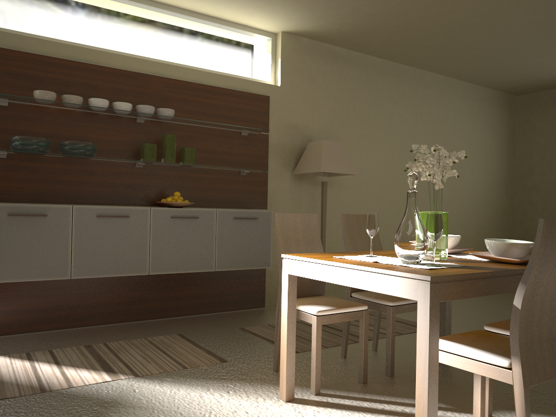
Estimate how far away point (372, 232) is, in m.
2.522
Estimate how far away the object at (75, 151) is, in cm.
391.5
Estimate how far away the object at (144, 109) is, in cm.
422.9
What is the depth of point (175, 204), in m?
4.325
